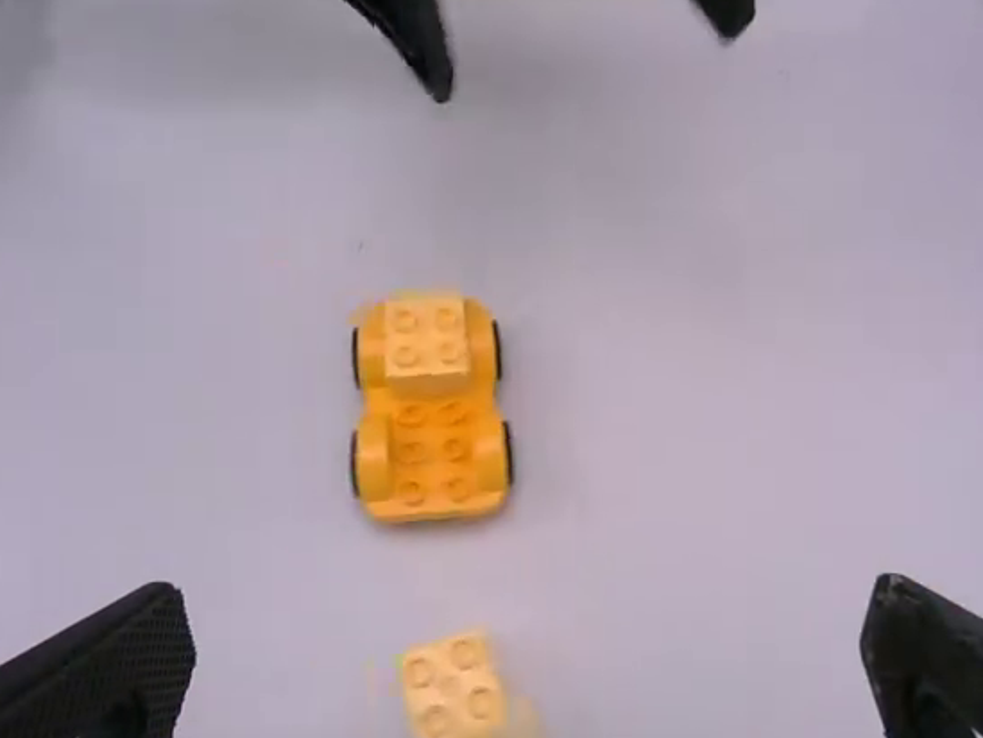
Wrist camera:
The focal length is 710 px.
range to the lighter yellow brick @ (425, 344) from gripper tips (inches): 7.3
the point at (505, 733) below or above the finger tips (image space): below
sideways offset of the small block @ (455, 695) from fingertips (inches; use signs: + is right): -0.9
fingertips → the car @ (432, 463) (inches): 6.9
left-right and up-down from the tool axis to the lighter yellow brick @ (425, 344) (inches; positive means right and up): -1.5, -1.6
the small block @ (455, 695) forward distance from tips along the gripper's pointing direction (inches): 3.5
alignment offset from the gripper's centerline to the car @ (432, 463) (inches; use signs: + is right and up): -1.4, -3.1
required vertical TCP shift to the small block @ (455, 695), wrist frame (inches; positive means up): -5.0
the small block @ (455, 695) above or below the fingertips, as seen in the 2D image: below
